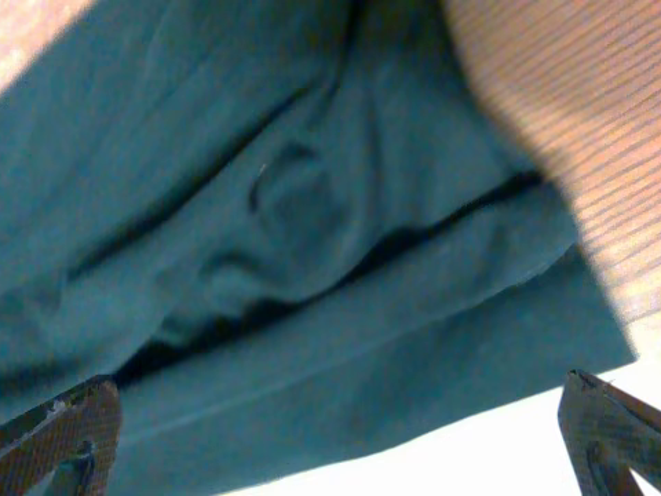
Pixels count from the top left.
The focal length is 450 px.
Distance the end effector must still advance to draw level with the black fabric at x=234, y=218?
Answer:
13.6 centimeters
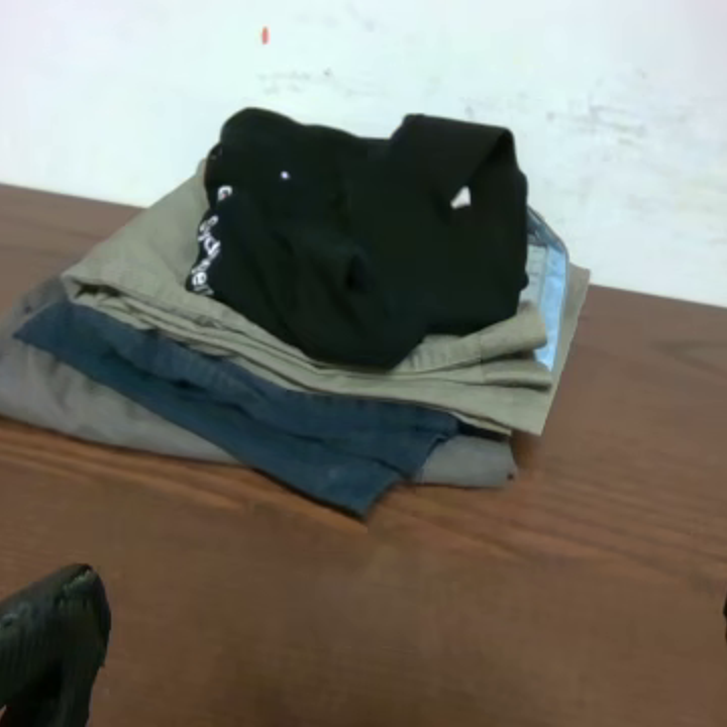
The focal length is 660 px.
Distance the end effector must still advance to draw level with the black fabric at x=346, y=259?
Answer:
25.6 centimeters
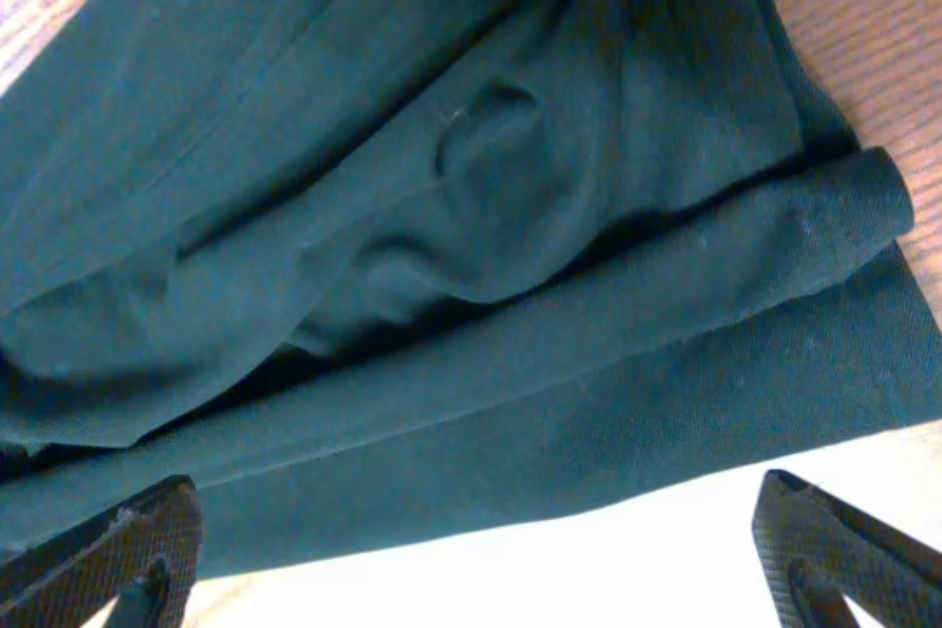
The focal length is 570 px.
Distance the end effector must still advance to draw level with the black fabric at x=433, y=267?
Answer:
12.3 centimeters
